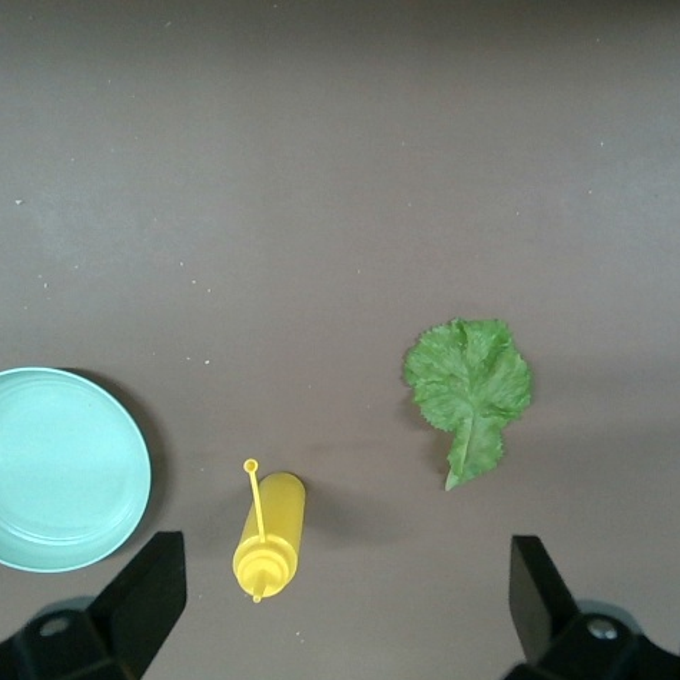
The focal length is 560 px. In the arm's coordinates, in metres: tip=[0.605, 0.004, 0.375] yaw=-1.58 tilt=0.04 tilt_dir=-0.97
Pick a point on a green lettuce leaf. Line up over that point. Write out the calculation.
Green lettuce leaf: at (467, 375)
Where the gripper would land: (362, 371)
Gap right in the picture: about 0.101 m
Gap up in the picture: about -0.004 m
Picture right, in the arm's axes = (cos(yaw), sin(yaw)) = (cos(-1.58), sin(-1.58)) = (-0.009, -1.000)
Picture up, in the arm's axes = (-sin(yaw), cos(yaw)) = (1.000, -0.009)
Move = gap right * picture right + gap up * picture up = 0.101 * (-0.009, -1.000) + (-0.004) * (1.000, -0.009) = (-0.005, -0.101) m
Target = tip + move = (0.605, 0.004) + (-0.005, -0.101) = (0.600, -0.097) m
Length of the move = sqrt((-0.005)^2 + (-0.101)^2) = 0.101 m
Already lined up (within 0.02 m)? 0.101 >= 0.02, so no
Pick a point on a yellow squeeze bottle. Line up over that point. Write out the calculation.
Yellow squeeze bottle: at (266, 551)
Where the gripper would land: (362, 371)
Gap right in the picture: about -0.070 m
Gap up in the picture: about -0.110 m
Picture right, in the arm's axes = (cos(yaw), sin(yaw)) = (cos(-1.58), sin(-1.58)) = (-0.009, -1.000)
Picture up, in the arm's axes = (-sin(yaw), cos(yaw)) = (1.000, -0.009)
Move = gap right * picture right + gap up * picture up = -0.070 * (-0.009, -1.000) + (-0.110) * (1.000, -0.009) = (-0.109, 0.071) m
Target = tip + move = (0.605, 0.004) + (-0.109, 0.071) = (0.496, 0.075) m
Length of the move = sqrt((-0.109)^2 + 0.071^2) = 0.130 m
Already lined up (within 0.02 m)? 0.130 >= 0.02, so no
